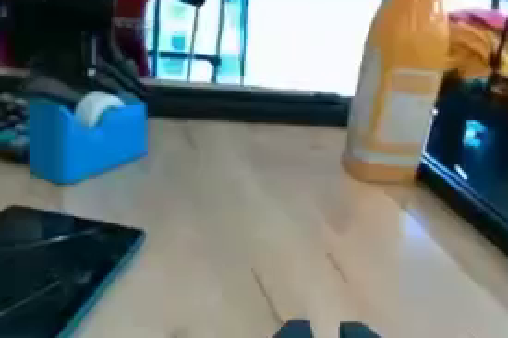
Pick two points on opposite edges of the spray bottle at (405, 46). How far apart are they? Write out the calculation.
True size ≈ 7.8 cm
Endpoints: (369, 38), (446, 56)
Apparent size = sqrt((446 - 369)^2 + (56 - 38)^2) = 79 px
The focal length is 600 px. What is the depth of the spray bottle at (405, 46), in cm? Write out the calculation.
Distance = focal length * true size / apparent size = 600 * 7.8 / 79 = 59.2 cm
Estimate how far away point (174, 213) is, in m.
0.50
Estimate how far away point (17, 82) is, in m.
0.68
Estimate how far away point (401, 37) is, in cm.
56.9
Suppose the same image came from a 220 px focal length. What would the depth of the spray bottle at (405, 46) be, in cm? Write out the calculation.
Distance = focal length * true size / apparent size = 220 * 7.8 / 79 = 21.7 cm
